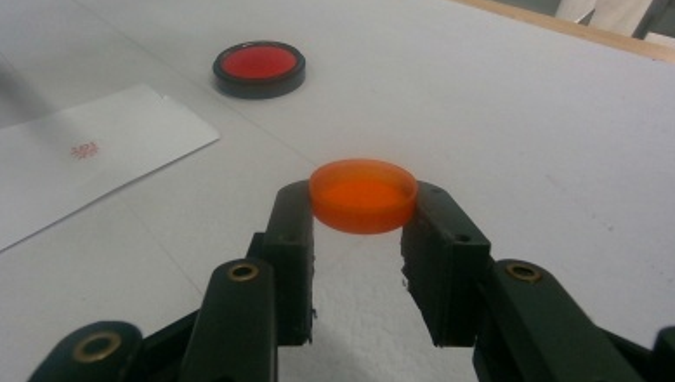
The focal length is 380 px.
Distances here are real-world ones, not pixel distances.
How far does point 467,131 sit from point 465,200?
0.208 feet

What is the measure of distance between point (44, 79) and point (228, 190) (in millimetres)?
201

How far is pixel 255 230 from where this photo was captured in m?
0.181

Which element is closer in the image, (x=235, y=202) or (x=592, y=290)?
(x=592, y=290)

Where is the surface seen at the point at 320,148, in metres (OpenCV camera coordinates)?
(-0.011, -0.026, 0.227)

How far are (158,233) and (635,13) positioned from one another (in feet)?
7.420

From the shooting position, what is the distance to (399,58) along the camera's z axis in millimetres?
315

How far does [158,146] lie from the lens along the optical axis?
0.224 metres

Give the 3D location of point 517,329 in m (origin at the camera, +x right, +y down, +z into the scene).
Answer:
(0.027, 0.021, 0.057)

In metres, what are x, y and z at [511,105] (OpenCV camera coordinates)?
(0.121, -0.060, 0.266)

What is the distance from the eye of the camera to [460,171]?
21.6 cm

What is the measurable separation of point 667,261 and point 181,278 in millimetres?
218

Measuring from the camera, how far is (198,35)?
338mm

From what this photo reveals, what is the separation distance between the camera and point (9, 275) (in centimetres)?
15.9

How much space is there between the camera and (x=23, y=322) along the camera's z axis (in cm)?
14.5

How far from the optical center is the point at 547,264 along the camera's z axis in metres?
0.172

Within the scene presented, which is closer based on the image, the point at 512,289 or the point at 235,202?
the point at 512,289

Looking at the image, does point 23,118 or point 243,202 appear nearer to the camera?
point 243,202

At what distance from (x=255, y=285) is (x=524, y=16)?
1.602 ft

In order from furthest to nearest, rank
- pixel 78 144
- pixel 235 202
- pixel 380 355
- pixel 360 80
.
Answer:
pixel 360 80, pixel 78 144, pixel 235 202, pixel 380 355

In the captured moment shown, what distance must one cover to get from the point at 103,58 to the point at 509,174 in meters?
0.319

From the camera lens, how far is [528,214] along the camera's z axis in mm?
194

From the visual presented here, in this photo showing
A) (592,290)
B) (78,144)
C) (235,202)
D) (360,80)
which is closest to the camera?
(592,290)
